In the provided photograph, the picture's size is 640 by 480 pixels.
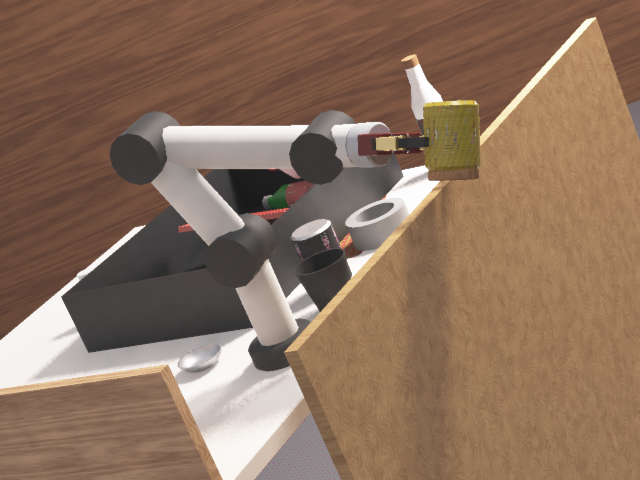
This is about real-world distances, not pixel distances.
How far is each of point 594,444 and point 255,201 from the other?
3.440 ft

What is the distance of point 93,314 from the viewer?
2.861 metres

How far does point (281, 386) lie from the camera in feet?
7.907

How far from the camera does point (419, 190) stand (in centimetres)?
302.5

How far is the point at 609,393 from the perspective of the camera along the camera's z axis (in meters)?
2.655

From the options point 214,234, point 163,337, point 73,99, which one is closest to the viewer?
point 214,234

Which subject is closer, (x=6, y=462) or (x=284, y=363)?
(x=6, y=462)

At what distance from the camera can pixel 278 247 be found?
2.768 metres

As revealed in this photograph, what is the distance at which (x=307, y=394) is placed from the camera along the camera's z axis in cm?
197.2

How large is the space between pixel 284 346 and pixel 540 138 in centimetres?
55.0

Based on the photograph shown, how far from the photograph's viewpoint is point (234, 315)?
2701 millimetres

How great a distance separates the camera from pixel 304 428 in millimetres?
4028

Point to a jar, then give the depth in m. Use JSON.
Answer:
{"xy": [452, 140], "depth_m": 2.209}

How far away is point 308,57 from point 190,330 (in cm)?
267.2

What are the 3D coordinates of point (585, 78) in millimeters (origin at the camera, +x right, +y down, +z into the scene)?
(467, -284, 2776)

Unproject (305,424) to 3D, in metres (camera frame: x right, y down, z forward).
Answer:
(-0.037, 0.473, 4.048)

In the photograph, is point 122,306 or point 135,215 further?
point 135,215

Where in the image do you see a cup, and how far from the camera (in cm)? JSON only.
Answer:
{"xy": [323, 275], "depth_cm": 257.0}

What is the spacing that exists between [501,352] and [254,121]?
3.100 metres
